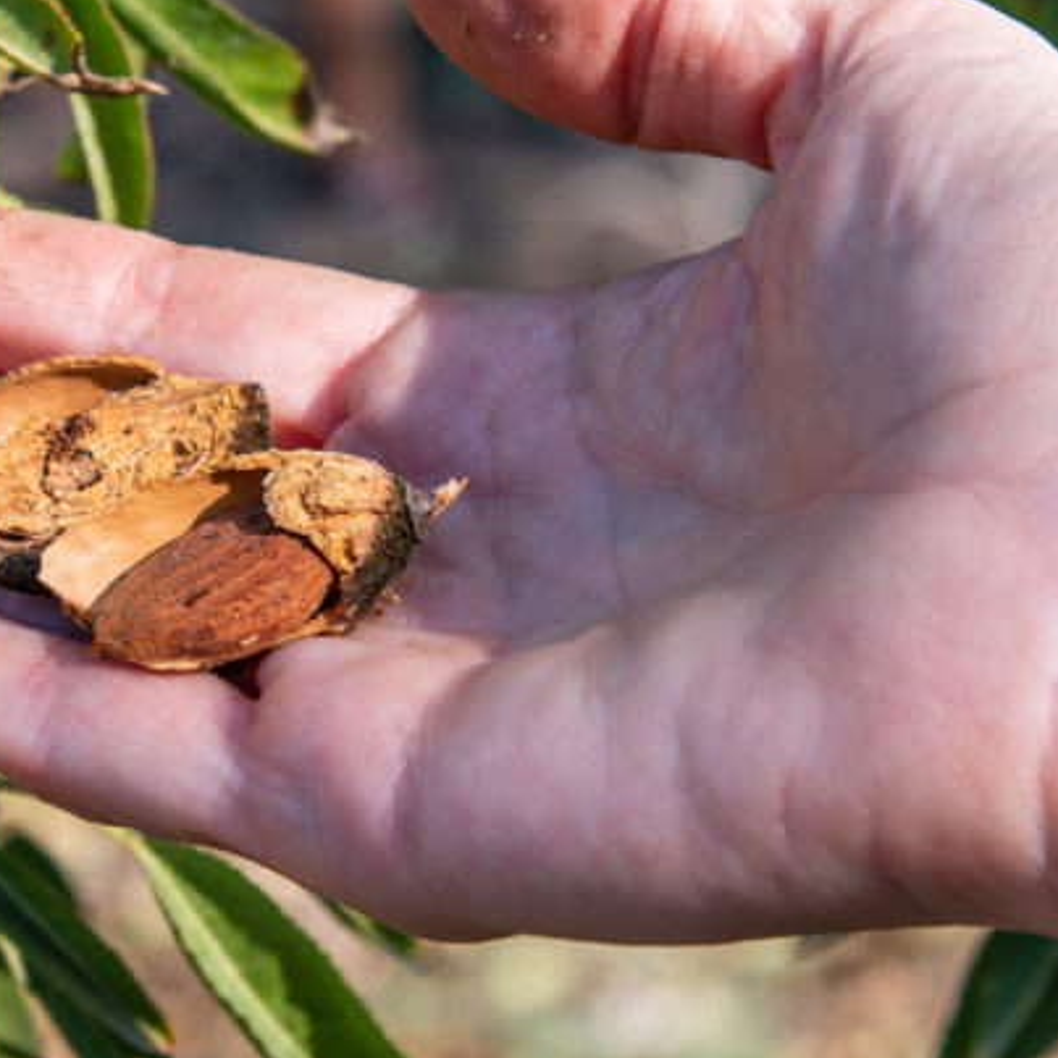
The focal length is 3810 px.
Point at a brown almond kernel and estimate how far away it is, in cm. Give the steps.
Pixel: (216, 594)
Opposite edges: (95, 631), (324, 563)
Size in pixels = sqrt((324 - 95)^2 + (631 - 563)^2) = 239 px
Real size ≈ 2.5 cm
Depth = focal length * real size / size in pixels = 3810 * 2.5 / 239 = 39.9 cm
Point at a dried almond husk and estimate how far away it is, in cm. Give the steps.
Pixel: (240, 557)
Opposite edges: (59, 599), (463, 484)
Size in pixels = sqrt((463 - 59)^2 + (599 - 484)^2) = 420 px
Real size ≈ 4.4 cm
Depth = focal length * real size / size in pixels = 3810 * 4.4 / 420 = 39.9 cm
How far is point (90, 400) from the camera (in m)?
0.42
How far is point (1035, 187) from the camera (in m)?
0.38
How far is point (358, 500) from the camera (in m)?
0.40
